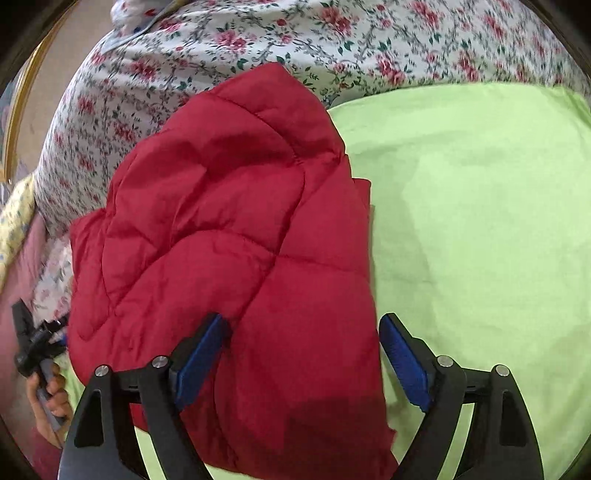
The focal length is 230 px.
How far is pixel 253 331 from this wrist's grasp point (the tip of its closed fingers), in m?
0.030

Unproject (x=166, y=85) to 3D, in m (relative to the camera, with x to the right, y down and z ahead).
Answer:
(-0.192, -0.241, 0.218)

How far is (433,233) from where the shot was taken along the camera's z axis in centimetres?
14.4

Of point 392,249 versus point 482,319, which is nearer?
point 482,319

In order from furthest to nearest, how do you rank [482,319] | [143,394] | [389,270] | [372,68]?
[372,68], [389,270], [482,319], [143,394]

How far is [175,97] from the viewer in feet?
0.784

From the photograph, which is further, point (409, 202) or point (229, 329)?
point (409, 202)

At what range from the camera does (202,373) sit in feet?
0.267

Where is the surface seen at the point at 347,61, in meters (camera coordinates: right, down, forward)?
(0.060, -0.244, 0.209)

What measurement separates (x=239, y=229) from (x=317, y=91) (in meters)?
0.235

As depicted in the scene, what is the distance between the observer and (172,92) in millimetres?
231

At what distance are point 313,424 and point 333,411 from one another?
0.038ft

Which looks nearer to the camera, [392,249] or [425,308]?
[425,308]

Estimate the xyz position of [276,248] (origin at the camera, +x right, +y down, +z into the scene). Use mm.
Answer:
(-14, -4, 138)

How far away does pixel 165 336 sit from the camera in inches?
4.14

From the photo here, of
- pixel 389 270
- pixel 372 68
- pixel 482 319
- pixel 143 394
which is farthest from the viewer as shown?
pixel 372 68

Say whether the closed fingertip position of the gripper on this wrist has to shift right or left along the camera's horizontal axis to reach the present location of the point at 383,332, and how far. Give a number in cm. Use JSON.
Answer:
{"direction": "right", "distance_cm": 4.3}

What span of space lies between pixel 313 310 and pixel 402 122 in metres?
0.228

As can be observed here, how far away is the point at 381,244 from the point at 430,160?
10.0 centimetres

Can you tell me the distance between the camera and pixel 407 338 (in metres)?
0.089

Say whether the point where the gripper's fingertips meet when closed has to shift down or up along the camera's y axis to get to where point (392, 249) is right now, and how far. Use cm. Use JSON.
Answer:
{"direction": "up", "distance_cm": 4.0}

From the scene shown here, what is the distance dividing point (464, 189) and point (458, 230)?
42 millimetres

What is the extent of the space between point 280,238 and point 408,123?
0.201m

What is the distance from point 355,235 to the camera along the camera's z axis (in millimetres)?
132

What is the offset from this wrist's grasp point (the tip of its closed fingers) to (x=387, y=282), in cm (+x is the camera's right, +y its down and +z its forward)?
(5.8, -1.7, 1.7)

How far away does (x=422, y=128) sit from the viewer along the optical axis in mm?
192

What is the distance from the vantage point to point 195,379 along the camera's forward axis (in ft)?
0.245
